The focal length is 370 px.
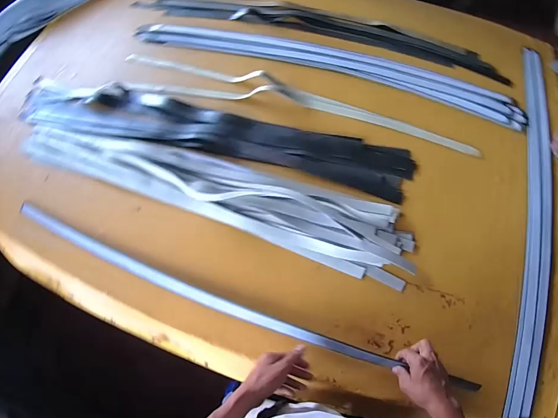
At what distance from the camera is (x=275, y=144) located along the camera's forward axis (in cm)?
81.8

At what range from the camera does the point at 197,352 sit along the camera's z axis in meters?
0.69

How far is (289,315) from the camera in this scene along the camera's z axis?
0.67 metres

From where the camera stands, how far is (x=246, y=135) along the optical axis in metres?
0.84

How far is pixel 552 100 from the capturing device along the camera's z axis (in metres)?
0.81

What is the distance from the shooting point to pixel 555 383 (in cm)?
52.2

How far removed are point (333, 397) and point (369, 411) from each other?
7.4cm

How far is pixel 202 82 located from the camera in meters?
0.93

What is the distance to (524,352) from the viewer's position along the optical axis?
56.5cm

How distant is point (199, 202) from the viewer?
77.1 cm

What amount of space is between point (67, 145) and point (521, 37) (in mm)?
1440

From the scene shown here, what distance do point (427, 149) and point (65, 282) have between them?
0.92m

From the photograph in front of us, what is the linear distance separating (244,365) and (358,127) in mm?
567

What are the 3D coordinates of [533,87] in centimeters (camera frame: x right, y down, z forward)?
(72.1, -35.8, 83.3)

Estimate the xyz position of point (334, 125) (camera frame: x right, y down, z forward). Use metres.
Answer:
(0.124, -0.191, 0.819)

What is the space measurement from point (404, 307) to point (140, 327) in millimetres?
547

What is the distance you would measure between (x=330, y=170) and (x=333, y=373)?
417 millimetres

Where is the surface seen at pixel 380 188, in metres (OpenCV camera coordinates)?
(0.215, -0.044, 0.763)
